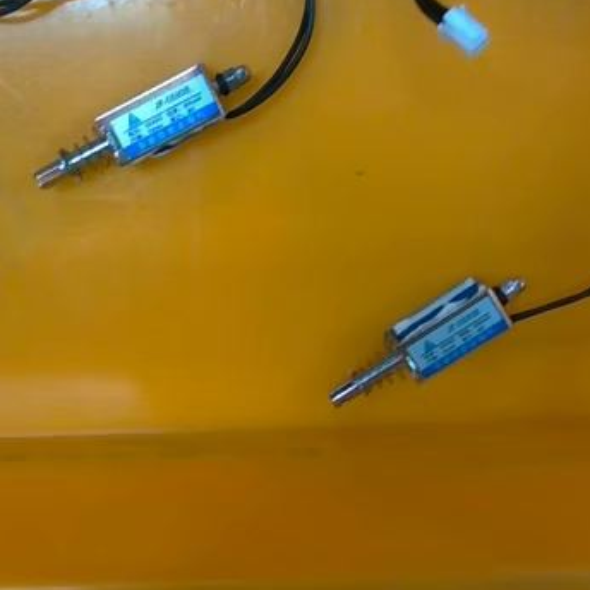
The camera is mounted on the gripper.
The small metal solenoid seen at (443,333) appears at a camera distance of 18 centimetres.
